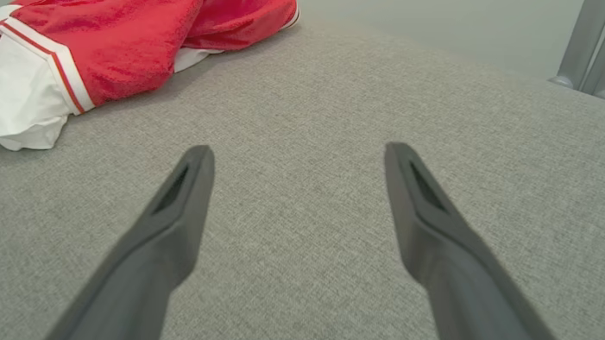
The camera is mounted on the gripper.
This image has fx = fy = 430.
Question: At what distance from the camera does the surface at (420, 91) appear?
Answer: The z-distance from the camera to the surface at (420, 91) is 35.1cm.

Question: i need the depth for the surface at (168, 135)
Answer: The z-distance from the camera to the surface at (168, 135) is 30.7cm.

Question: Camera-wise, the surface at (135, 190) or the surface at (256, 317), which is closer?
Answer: The surface at (135, 190) and the surface at (256, 317) differ in depth, and the closer of them is the surface at (256, 317).

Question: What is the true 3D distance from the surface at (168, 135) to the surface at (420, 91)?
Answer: Between the surface at (168, 135) and the surface at (420, 91), the distance is 20.4cm.

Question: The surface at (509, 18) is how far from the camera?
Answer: The range from the camera to the surface at (509, 18) is 66.6cm.

